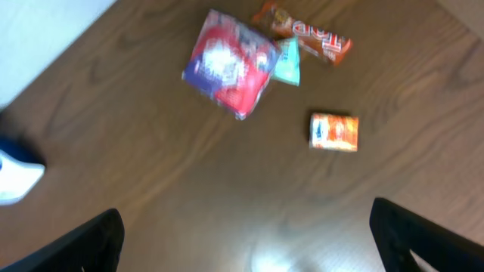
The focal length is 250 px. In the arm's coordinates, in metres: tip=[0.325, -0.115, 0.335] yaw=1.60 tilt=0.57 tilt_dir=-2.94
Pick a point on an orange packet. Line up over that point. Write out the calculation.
Orange packet: at (328, 45)
Spot straight below the gripper: (260, 179)
Gap right in the picture ≈ 0.116 m
Gap up in the picture ≈ 0.227 m
Picture right, in the arm's axes = (cos(yaw), sin(yaw)) = (cos(1.60), sin(1.60)) = (-0.029, 1.000)
Picture up, in the arm's axes = (-sin(yaw), cos(yaw)) = (-1.000, -0.029)
Move = gap right × picture right + gap up × picture up = 0.116 × (-0.029, 1.000) + 0.227 × (-1.000, -0.029) = (-0.230, 0.109) m
Target = tip + move = (0.325, -0.115) + (-0.230, 0.109) = (0.095, -0.006) m
Length of the move = √((-0.230)² + 0.109²) = 0.255 m
Already lined up (within 0.02 m)? 0.255 ≥ 0.02, so no
